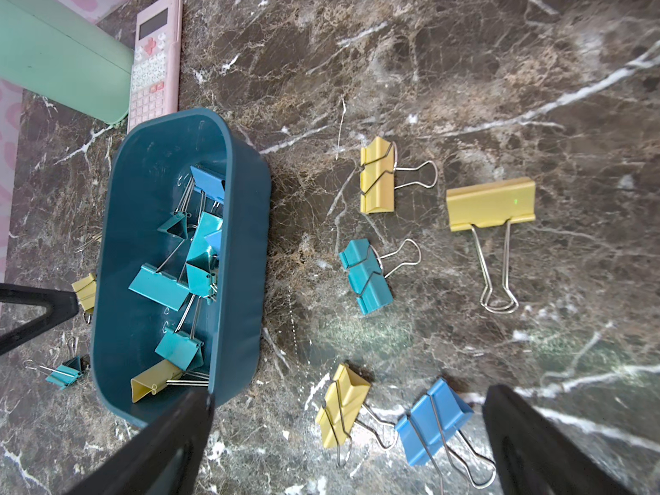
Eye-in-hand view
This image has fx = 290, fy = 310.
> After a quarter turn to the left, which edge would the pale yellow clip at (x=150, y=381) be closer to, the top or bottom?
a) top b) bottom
b
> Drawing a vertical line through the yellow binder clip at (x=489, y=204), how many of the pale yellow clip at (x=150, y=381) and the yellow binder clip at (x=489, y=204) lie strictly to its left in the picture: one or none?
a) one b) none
a
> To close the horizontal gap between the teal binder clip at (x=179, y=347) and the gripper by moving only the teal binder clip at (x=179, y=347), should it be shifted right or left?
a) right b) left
a
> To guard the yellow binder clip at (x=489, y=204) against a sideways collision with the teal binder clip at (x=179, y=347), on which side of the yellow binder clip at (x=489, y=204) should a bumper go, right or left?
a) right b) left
b
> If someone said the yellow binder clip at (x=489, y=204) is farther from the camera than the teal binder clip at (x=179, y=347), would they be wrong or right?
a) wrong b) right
a
